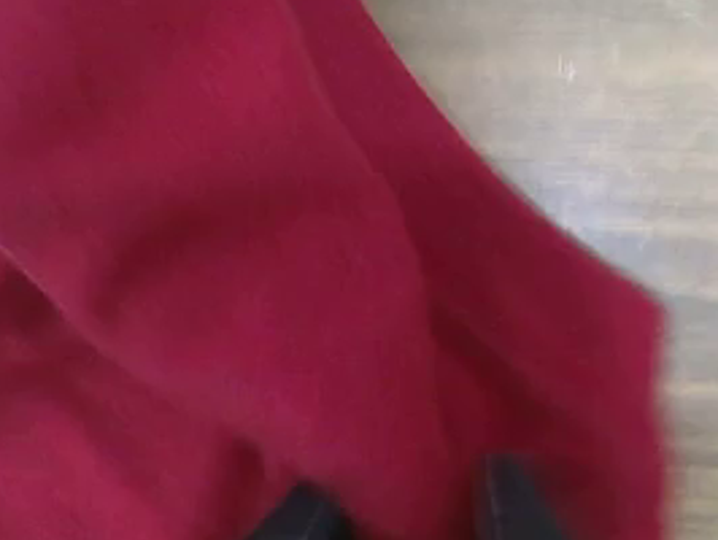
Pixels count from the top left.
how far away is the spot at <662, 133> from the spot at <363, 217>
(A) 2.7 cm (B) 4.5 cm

(B) 4.5 cm

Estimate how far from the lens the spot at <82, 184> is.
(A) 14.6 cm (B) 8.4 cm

(A) 14.6 cm

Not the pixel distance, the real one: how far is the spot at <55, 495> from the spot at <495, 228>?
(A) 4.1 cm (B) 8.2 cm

(B) 8.2 cm

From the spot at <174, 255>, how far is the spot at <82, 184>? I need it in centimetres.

1.5 cm.

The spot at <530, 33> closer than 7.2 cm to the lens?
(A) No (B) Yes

(A) No

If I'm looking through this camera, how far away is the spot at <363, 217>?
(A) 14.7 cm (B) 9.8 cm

(A) 14.7 cm

